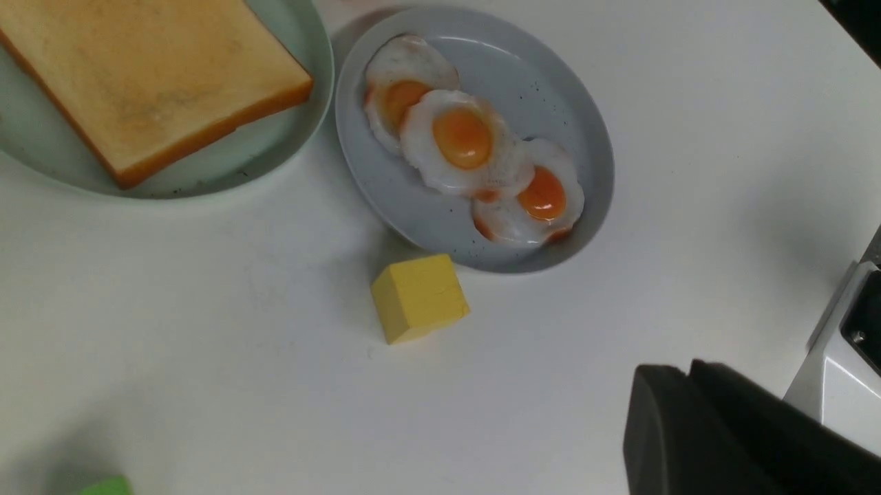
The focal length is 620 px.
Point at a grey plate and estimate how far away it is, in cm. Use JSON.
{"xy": [515, 73], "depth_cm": 43.1}
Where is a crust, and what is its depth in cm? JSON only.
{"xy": [135, 174], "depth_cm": 29.9}
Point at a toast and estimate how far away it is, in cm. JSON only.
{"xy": [160, 71], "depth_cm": 31.7}
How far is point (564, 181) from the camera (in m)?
0.405
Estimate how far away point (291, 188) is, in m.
0.342
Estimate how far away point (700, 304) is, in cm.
42.6
